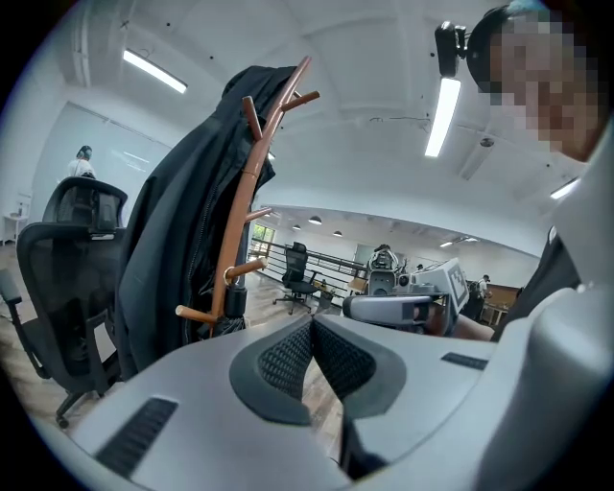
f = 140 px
[request] Please identify which of pixel (343, 194) and pixel (433, 318) is nearest the camera. Reply in plain English.
[reply] When pixel (343, 194) and pixel (433, 318) are compared by distance to the camera, the closer is pixel (433, 318).
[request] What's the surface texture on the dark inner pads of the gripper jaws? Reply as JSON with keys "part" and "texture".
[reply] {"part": "gripper jaw pads", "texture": "raised grid-like texture"}
[request] Tell me which of pixel (364, 228) and the point at pixel (232, 305) sits nearer to the lens. Reply in plain English.
[reply] Pixel (364, 228) and the point at pixel (232, 305) differ in depth, and the closer of them is the point at pixel (232, 305).
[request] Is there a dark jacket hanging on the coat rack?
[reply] Yes, there is.
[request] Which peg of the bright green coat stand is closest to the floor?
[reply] The coat stand isn't green, it's reddish-brown.
[request] How far from pixel (343, 194) is the point at pixel (232, 305)? Reply in plain English.
[reply] The segment joining the point at pixel (232, 305) and pixel (343, 194) has a length of 3.73 m.
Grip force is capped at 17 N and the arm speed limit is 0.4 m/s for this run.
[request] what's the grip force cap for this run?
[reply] 17 N
